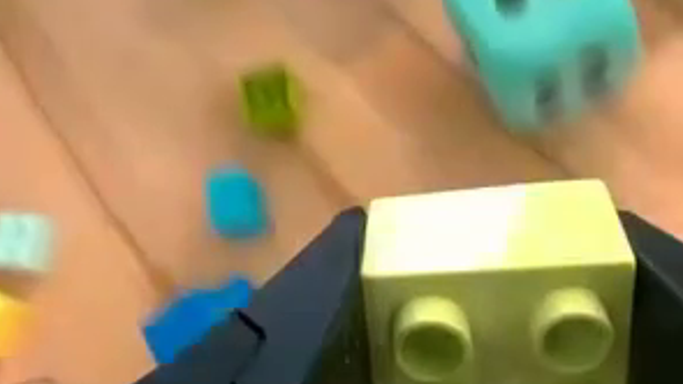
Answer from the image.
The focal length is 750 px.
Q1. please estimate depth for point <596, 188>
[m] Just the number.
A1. 0.099

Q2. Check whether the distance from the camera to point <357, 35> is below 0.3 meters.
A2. No

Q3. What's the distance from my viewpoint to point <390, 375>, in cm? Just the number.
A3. 9.4

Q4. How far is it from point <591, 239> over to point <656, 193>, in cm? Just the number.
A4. 32.4

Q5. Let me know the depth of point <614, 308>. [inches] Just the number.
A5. 3.5

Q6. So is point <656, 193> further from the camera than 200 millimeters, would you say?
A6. Yes

